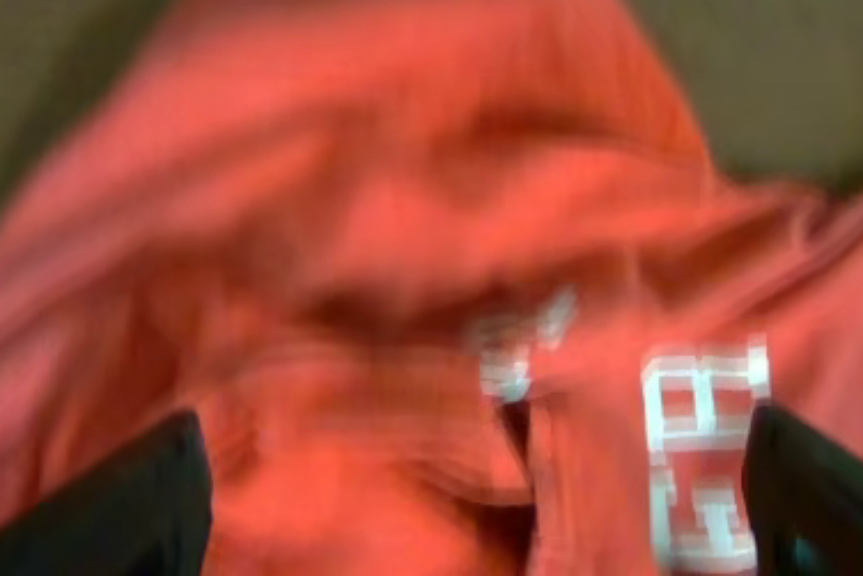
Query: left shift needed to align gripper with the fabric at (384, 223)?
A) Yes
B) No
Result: A) Yes
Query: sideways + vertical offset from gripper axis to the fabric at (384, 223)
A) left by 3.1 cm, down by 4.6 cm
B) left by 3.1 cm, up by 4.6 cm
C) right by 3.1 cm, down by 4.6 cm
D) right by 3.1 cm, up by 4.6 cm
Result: A) left by 3.1 cm, down by 4.6 cm
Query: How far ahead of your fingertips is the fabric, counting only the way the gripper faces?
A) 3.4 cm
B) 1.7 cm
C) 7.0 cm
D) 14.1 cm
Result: D) 14.1 cm
